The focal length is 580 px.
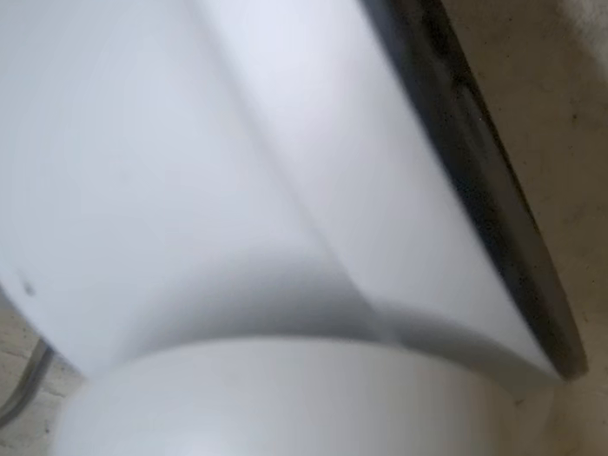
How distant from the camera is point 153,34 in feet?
0.201

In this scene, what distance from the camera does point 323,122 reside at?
2.25 inches

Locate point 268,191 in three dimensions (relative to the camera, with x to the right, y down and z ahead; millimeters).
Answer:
(-3, -3, 61)

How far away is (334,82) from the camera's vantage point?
5.6 cm

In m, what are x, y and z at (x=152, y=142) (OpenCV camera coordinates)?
(-0.014, -0.008, 0.063)

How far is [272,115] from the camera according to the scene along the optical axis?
57mm

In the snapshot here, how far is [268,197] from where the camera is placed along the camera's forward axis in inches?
2.41

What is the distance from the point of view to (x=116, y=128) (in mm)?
65

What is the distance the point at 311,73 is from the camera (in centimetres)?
5.6

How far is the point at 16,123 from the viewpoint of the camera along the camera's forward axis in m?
0.071

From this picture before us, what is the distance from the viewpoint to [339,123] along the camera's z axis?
0.057 metres
